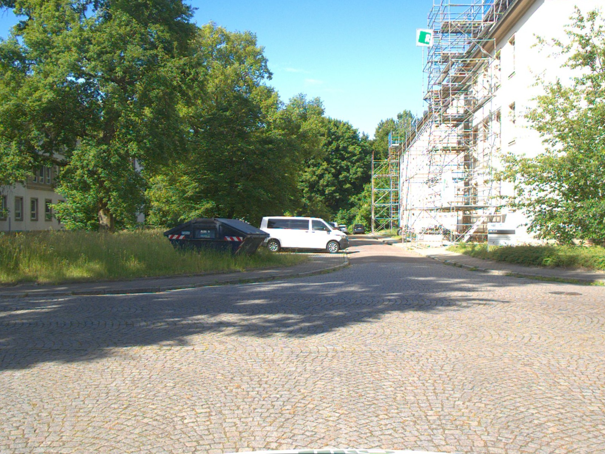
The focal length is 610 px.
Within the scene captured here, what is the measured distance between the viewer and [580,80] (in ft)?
72.5

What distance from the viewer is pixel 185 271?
18845 mm

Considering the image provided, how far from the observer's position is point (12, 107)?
1341 inches

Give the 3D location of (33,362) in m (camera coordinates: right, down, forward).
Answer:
(-3.03, 1.45, 6.94)

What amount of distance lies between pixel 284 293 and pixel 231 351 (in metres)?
6.12

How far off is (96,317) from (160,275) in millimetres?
8157

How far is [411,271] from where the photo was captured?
19.8 meters

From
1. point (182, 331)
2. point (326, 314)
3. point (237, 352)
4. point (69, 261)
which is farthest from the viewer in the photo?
point (69, 261)

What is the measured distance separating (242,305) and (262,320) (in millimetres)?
1529

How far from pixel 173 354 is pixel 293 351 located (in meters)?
1.41

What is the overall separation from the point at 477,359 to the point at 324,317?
3636mm

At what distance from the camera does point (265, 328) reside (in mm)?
9017

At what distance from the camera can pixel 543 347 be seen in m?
7.54

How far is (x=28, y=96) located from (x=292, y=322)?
3512 cm

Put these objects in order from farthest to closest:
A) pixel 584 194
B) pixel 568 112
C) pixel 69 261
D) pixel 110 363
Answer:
pixel 568 112 > pixel 584 194 > pixel 69 261 > pixel 110 363

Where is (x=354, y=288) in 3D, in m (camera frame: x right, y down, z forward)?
(1.24, 1.39, 14.44)

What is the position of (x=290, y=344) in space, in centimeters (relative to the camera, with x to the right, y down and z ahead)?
(-16, 144, 784)

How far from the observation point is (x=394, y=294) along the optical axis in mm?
12806

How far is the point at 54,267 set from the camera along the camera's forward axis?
1773 centimetres

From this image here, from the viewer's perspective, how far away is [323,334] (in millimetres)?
8415

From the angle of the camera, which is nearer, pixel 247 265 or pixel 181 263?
pixel 181 263

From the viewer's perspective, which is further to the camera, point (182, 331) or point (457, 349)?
point (182, 331)

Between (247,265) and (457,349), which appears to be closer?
(457,349)
